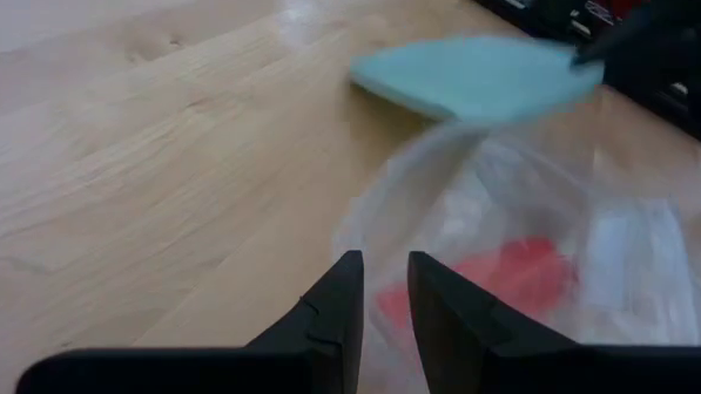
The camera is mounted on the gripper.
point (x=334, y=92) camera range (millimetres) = 286
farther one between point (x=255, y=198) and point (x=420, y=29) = point (x=420, y=29)
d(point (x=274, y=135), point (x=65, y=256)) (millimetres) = 125
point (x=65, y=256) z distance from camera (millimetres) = 155
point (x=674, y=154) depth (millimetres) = 430
